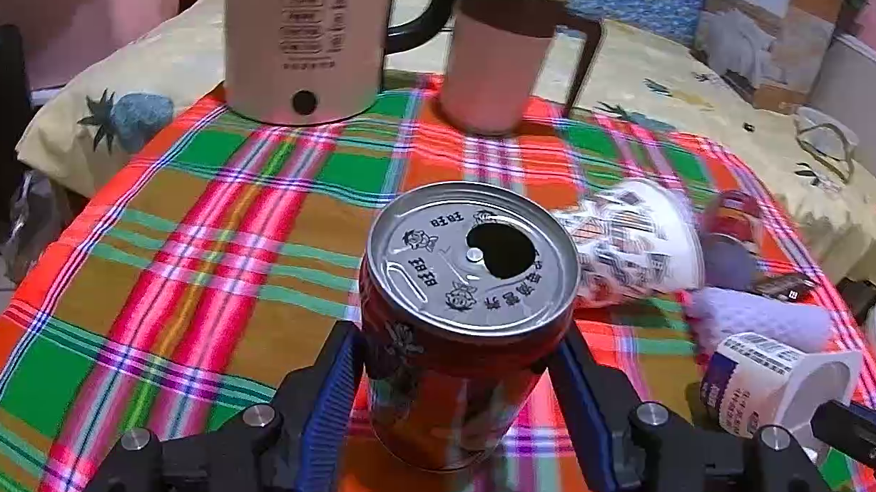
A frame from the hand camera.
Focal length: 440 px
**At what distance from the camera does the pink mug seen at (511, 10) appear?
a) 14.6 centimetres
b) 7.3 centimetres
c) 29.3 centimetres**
c

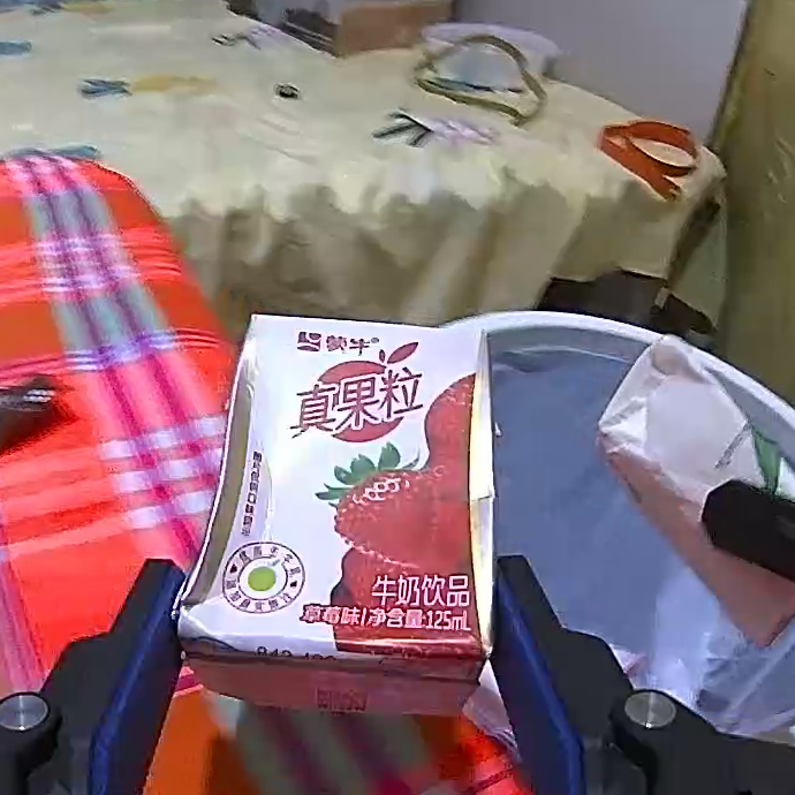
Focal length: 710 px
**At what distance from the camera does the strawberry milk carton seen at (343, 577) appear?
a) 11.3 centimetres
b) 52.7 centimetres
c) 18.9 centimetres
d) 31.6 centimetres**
a

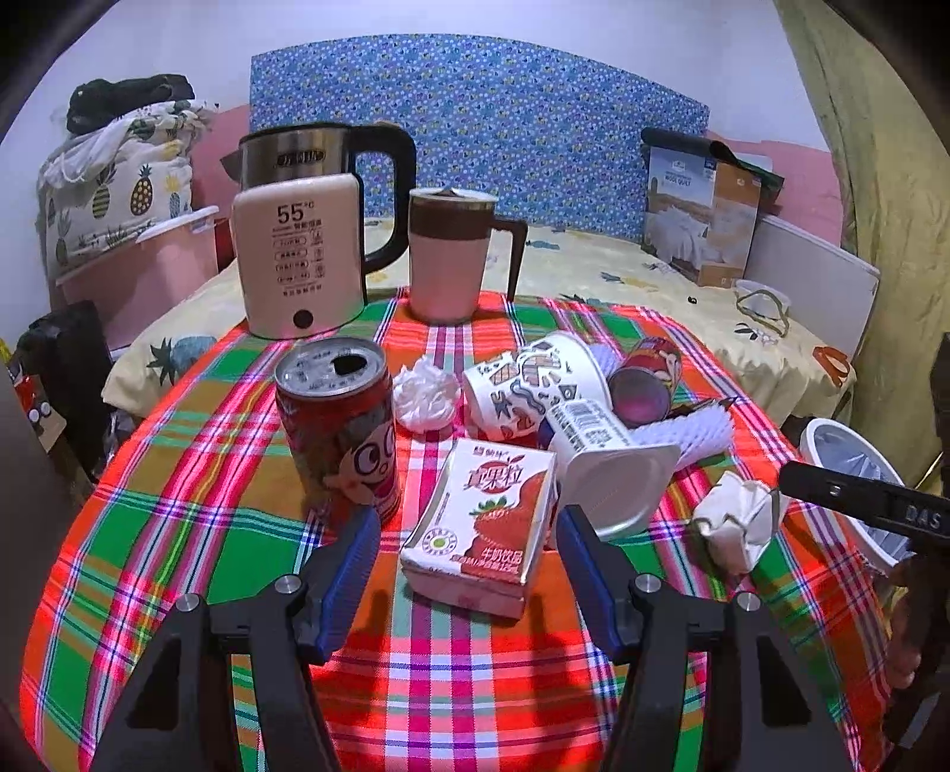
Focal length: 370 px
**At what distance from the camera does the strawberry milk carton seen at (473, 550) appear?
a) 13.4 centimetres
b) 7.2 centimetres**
a

